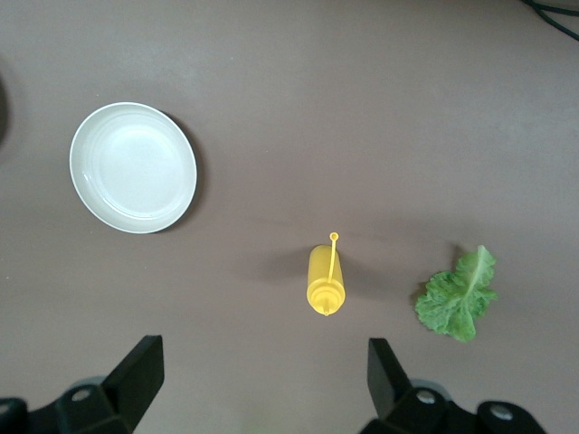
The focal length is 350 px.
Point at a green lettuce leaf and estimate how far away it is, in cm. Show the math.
Position in the image: (457, 297)
Edge pixels: (437, 333), (486, 248)
Span in pixels = √((486 - 437)² + (333 - 248)²) = 98 px
Real span ≈ 16.2 cm
Depth = focal length · real span / span in pixels = 350 · 16.2 / 98 = 57.9 cm
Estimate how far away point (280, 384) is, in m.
0.634
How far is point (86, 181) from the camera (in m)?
0.550
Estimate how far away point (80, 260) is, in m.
0.600
